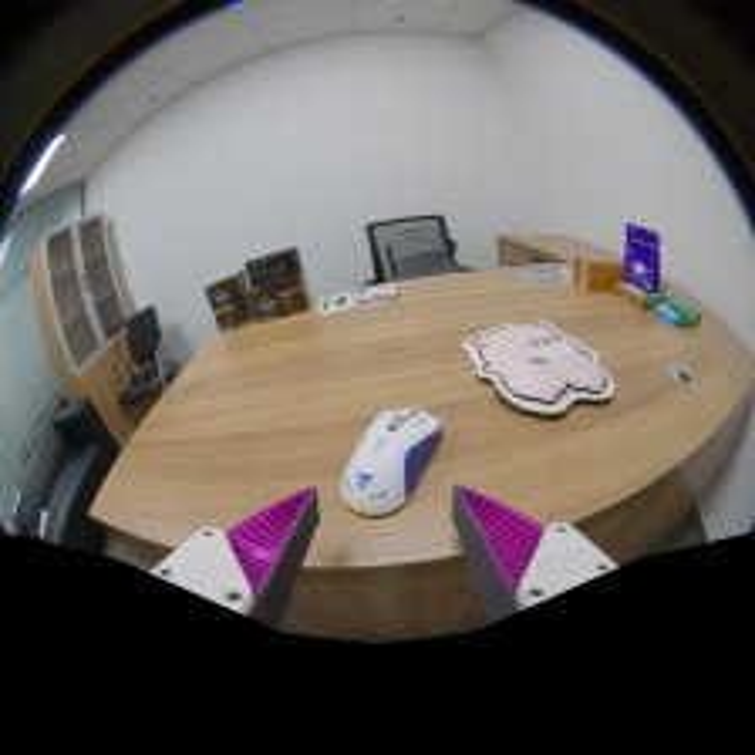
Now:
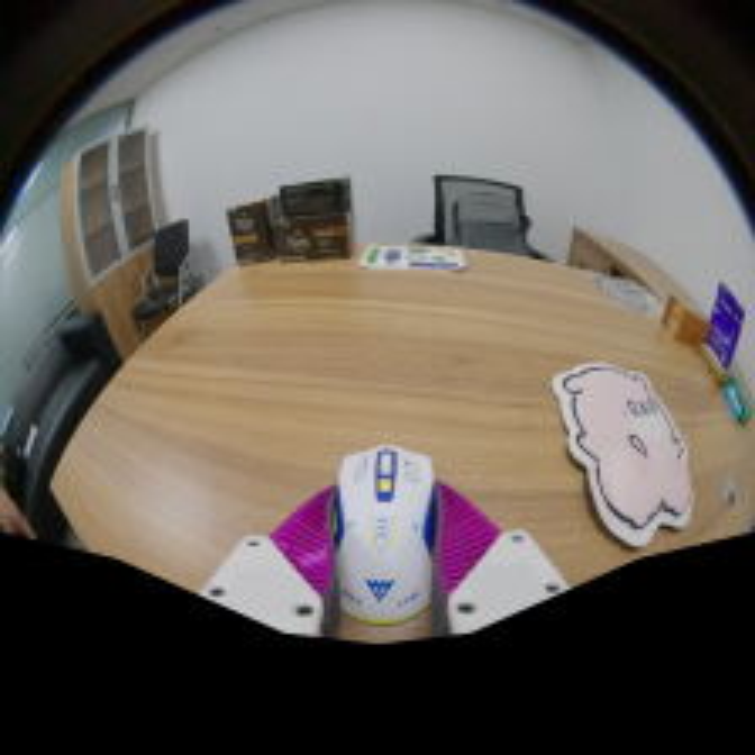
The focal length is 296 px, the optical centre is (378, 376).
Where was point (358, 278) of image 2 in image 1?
[317, 321]
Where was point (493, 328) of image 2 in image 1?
[419, 327]
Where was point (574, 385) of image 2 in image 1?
[481, 342]
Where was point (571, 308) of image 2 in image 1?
[482, 298]
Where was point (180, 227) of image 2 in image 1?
[149, 314]
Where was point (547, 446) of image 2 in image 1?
[463, 378]
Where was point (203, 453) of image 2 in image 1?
[236, 439]
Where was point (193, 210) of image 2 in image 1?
[158, 297]
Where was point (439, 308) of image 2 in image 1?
[379, 325]
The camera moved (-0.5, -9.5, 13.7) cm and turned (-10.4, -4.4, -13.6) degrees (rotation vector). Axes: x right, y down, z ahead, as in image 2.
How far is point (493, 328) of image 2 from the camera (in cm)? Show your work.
In image 1: (419, 327)
Lens distortion: too large to triangulate
Depth: about 35.5 cm
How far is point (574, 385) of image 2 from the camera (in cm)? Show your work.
In image 1: (481, 342)
Lens distortion: too large to triangulate
Depth: about 26.5 cm
